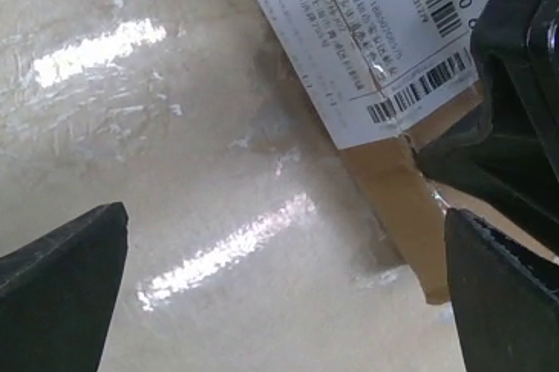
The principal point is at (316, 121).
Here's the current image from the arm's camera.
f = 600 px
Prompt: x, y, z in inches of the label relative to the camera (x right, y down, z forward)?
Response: (0.8, -1.5, 8.4)

